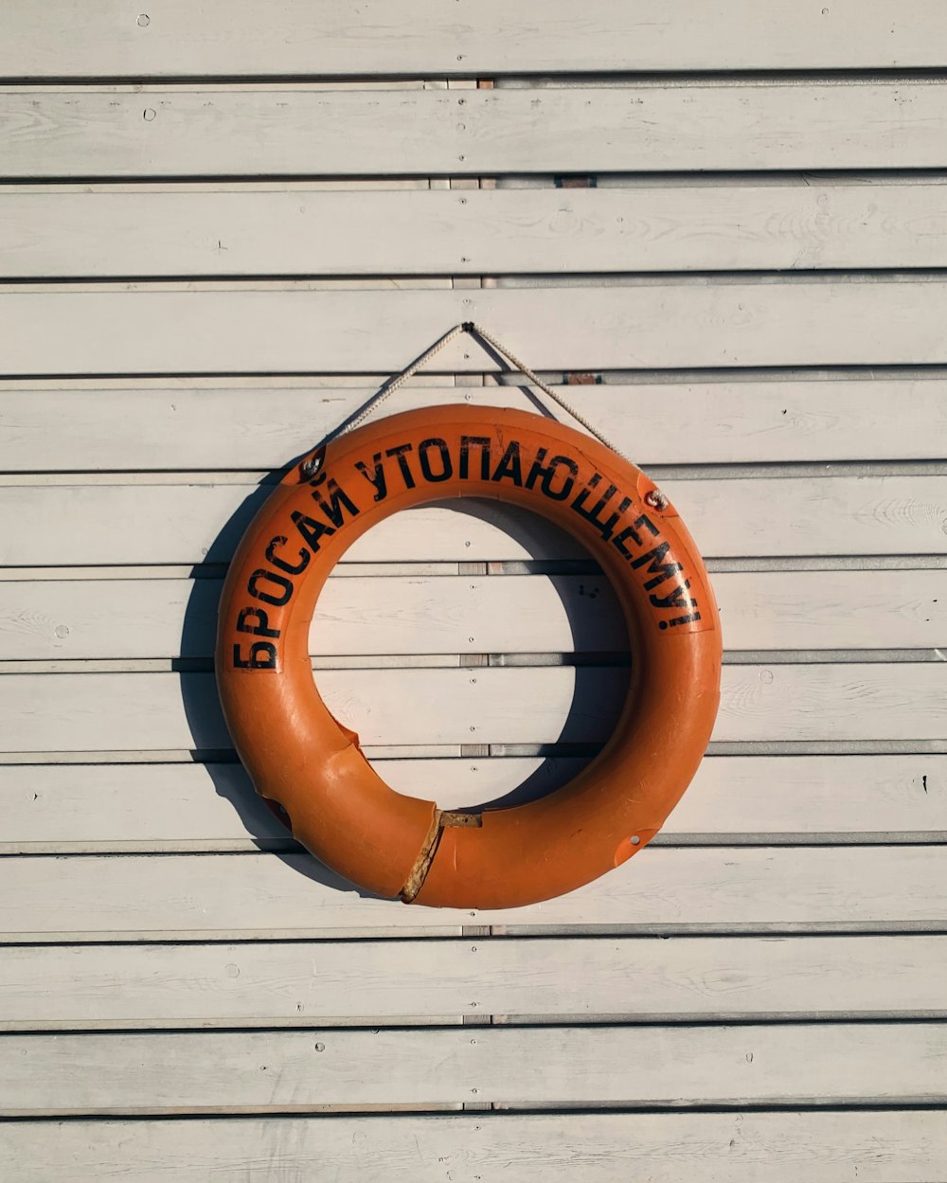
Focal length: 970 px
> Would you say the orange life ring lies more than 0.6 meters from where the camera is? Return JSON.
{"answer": true}
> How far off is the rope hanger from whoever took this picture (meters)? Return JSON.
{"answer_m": 1.42}
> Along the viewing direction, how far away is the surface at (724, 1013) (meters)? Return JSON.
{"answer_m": 1.48}
